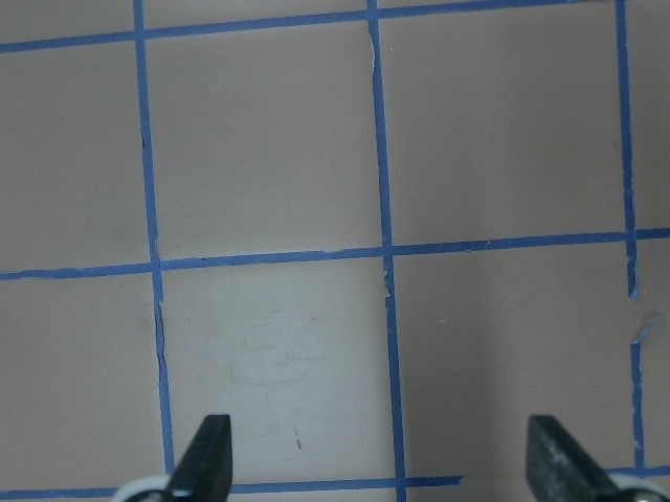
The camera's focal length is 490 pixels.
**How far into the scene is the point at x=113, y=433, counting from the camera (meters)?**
0.513

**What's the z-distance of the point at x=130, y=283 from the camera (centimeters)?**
50.7

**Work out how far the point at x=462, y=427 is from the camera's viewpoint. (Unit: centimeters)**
49.5

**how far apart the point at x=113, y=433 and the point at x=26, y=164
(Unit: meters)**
0.298

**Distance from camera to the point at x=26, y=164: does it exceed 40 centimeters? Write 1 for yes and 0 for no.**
1

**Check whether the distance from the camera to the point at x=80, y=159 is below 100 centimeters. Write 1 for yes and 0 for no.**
1

